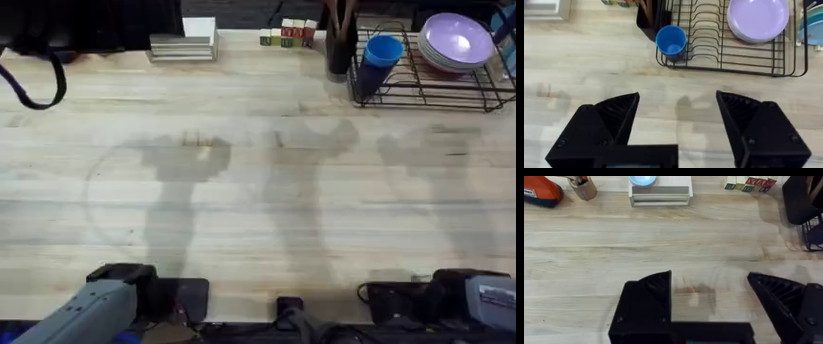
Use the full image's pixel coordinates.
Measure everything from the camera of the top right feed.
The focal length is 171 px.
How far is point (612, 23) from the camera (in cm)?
59.8
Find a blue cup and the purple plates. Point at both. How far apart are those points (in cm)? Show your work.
Blue cup: at (671, 42), depth ≈ 50.9 cm
Purple plates: at (757, 19), depth ≈ 52.9 cm
Difference across the image ≈ 27.7 cm
Depth difference = 52.9 − 50.9 = 2.0 cm
Distance = √(difference across the image² + depth difference²) = √(27.7² + 2.0²) = 27.8 cm
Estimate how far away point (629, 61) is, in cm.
57.1
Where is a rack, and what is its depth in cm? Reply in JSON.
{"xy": [735, 44], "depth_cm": 56.0}
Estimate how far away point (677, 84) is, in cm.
55.0
